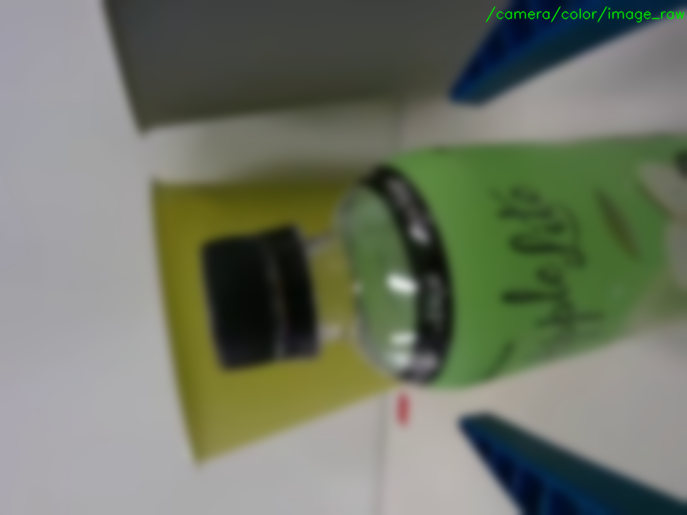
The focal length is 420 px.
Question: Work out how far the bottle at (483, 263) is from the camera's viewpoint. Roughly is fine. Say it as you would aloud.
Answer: Eighty-one millimetres.

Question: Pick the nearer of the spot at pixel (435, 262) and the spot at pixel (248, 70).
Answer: The spot at pixel (435, 262).

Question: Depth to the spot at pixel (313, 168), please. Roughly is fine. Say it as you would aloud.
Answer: Four hundred five millimetres.

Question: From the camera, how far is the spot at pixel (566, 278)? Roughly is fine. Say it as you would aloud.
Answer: Eighty-seven millimetres.

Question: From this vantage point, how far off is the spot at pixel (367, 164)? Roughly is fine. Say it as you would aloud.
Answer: Four hundred twenty-eight millimetres.

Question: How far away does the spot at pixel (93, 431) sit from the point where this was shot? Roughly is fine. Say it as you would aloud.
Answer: Four hundred millimetres.

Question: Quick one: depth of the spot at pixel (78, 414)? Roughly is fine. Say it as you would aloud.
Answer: Three hundred eighty-eight millimetres.

